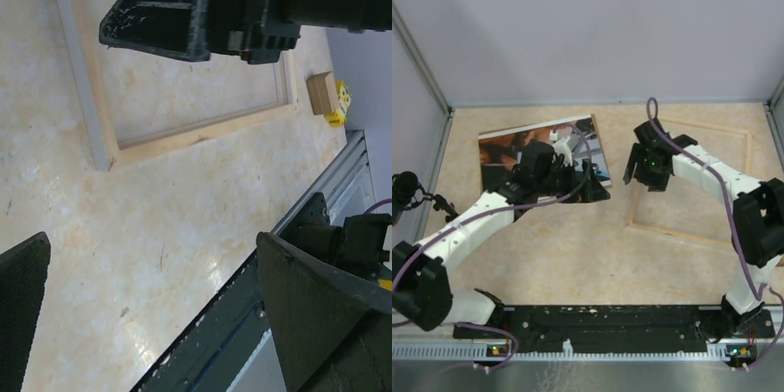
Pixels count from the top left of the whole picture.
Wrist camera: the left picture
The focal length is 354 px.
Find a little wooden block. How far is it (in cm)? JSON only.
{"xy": [318, 90], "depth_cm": 55.6}
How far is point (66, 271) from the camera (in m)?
0.312
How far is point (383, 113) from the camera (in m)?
0.665
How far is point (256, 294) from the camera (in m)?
0.490
